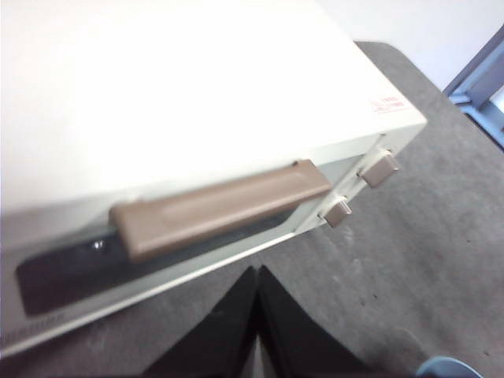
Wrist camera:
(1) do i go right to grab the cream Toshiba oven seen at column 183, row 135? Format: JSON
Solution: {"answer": false}
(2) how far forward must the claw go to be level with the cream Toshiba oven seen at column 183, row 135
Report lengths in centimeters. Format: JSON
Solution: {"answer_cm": 8.7}
